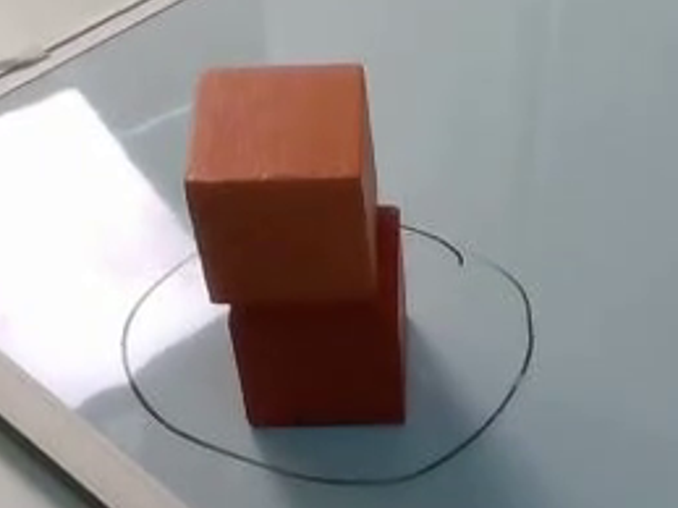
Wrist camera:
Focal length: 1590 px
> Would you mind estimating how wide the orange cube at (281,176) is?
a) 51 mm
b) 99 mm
a)
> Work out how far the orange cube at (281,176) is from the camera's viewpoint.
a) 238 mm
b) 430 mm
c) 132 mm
b)
